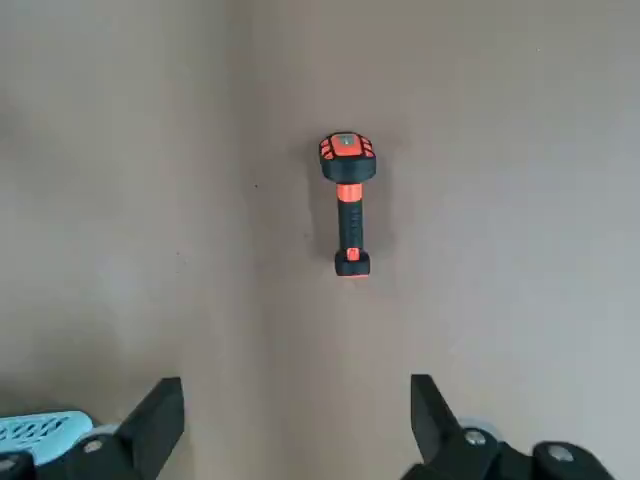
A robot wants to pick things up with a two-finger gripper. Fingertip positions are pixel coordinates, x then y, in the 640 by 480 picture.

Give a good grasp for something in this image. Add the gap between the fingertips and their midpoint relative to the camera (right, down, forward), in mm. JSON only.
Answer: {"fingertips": [[329, 203], [368, 204]], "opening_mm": 52, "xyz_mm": [37, -51, 523]}

